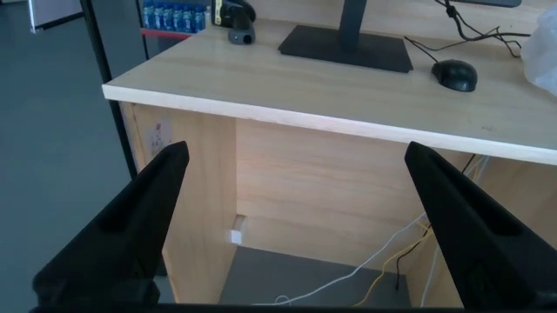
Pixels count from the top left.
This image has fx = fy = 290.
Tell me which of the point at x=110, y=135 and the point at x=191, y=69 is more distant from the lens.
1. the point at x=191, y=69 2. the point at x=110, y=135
2.

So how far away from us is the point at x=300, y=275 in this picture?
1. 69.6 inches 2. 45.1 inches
2.

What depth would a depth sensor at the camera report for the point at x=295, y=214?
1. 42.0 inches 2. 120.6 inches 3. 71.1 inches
1.

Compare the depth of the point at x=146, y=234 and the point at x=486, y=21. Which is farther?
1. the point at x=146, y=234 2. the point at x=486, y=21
2.

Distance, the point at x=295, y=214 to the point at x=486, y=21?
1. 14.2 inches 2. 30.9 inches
2.

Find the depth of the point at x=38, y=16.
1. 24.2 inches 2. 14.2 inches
1.

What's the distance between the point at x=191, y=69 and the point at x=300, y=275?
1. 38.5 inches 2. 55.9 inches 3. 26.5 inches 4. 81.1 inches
1.

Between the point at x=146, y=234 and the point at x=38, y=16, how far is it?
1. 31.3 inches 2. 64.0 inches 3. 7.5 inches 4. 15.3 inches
1.

